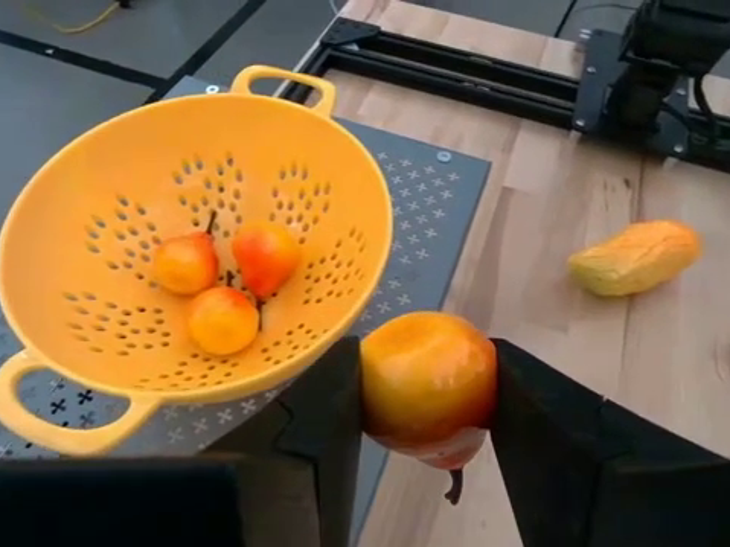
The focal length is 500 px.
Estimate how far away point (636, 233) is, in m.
0.43
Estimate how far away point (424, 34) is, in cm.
66.0
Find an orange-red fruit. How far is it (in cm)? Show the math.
Pixel: (265, 250)
Edges: (239, 231), (287, 279)
Apparent size = sqrt((287 - 239)^2 + (279 - 231)^2) = 68 px
True size: about 3.1 cm
Depth = focal length * true size / apparent size = 500 * 3.1 / 68 = 22.8 cm
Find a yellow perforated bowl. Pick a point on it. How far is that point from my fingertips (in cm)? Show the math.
Where the fingertips would meet: at (426, 365), depth: about 11.0 cm
Yellow perforated bowl: at (243, 154), depth: about 25.2 cm
Forward = object depth - fingertip depth = 25.2 - 11.0 = 14.2 cm
Right of the fingertips: about -8.0 cm
Down from the fingertips: about -8.2 cm
Distance = sqrt(forward^2 + right^2 + down^2) = sqrt(14.2^2 + (-8.0)^2 + (-8.2)^2) = 18.2 cm
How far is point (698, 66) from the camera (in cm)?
46.6
